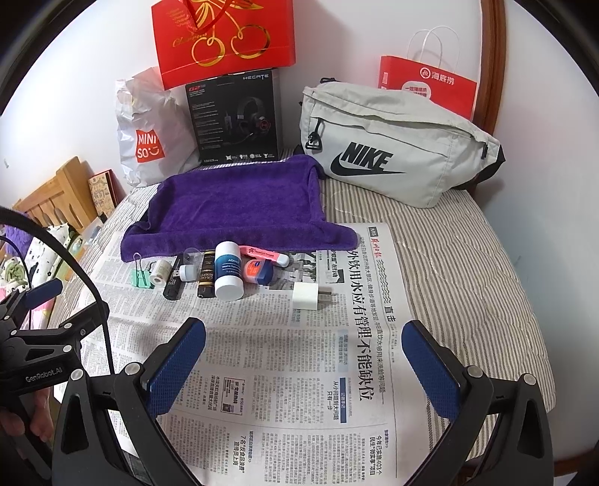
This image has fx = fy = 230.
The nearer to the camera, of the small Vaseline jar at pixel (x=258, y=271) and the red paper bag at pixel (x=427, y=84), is the small Vaseline jar.
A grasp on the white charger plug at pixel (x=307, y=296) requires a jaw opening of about 3.1 cm.
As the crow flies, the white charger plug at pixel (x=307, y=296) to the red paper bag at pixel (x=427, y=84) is 50.3 cm.
